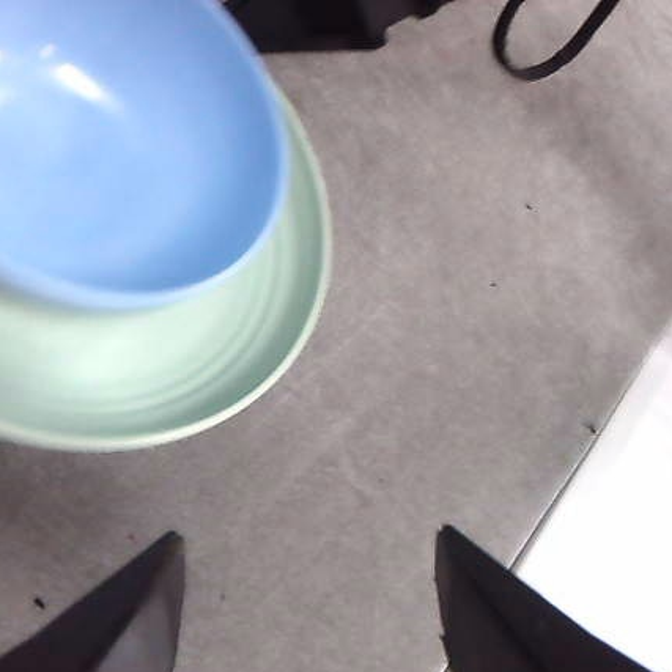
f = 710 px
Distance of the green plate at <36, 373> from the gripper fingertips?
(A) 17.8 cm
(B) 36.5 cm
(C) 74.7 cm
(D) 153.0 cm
(A) 17.8 cm

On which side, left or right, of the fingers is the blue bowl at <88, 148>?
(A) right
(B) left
(B) left

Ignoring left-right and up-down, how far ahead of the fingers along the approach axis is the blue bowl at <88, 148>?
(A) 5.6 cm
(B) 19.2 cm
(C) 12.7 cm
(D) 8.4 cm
(B) 19.2 cm

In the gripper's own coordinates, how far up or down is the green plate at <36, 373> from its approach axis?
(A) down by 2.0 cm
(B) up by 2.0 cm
(A) down by 2.0 cm

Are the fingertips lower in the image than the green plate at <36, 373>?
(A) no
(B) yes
(B) yes

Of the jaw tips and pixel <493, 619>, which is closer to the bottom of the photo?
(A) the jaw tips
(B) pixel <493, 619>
(B) pixel <493, 619>

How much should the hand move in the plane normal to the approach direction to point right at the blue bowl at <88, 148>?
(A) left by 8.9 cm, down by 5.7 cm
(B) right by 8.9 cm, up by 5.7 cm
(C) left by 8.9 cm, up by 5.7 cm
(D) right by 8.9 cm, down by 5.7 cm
(C) left by 8.9 cm, up by 5.7 cm

